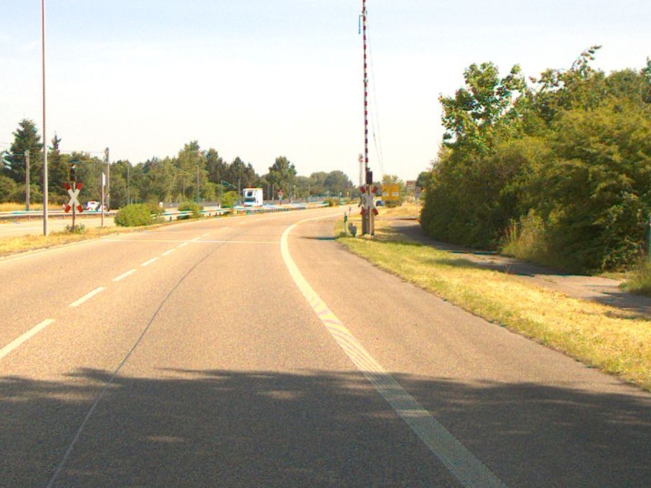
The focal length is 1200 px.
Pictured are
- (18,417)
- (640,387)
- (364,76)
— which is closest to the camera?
(18,417)

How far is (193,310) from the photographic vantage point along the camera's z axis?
55.1 ft

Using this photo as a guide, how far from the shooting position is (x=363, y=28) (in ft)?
176

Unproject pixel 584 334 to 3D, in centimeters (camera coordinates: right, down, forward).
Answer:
(295, 98, 1415)

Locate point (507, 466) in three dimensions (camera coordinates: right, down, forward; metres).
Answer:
(1.06, 1.24, 7.20)

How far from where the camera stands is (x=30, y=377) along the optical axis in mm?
10171

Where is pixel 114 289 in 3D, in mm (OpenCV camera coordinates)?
(-3591, 749, 20239)

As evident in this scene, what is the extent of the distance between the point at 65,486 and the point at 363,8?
48407mm

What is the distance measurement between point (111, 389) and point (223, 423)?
1.67m

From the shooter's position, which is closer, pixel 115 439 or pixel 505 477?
pixel 505 477

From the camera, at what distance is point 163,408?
8846 mm

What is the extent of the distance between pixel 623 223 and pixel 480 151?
619 inches

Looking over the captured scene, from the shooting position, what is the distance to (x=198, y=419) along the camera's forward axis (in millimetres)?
8379

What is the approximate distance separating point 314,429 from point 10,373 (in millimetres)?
3474

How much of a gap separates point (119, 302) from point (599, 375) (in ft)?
28.9

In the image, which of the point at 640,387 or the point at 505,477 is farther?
the point at 640,387

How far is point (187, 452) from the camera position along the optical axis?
726 cm

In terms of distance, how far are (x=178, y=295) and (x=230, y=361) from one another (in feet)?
25.6

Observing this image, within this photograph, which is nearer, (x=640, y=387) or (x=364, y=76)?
(x=640, y=387)

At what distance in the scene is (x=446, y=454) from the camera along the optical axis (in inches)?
293

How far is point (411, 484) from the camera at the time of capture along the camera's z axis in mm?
6692

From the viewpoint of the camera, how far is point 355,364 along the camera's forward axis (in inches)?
456

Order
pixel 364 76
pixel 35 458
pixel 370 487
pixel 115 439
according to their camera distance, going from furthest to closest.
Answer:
pixel 364 76, pixel 115 439, pixel 35 458, pixel 370 487
